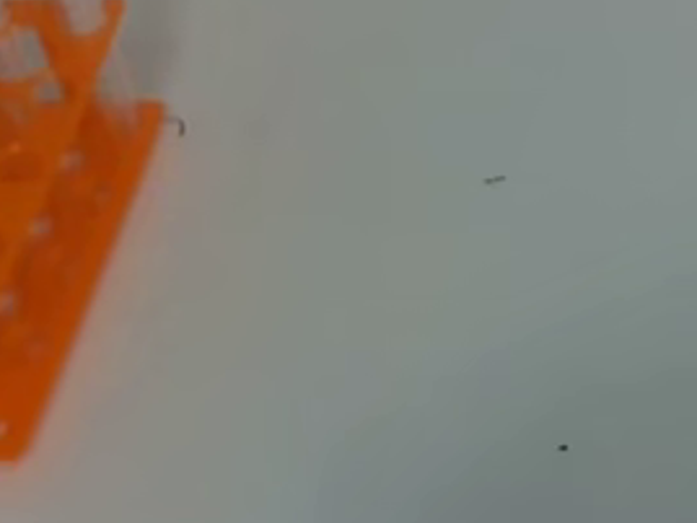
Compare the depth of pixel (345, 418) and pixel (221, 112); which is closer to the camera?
pixel (345, 418)
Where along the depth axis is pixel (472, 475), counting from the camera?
465 millimeters
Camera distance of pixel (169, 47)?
627 millimeters
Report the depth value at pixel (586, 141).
563 millimeters
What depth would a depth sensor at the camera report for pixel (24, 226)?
505 millimeters
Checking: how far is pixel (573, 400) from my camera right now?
480 millimeters
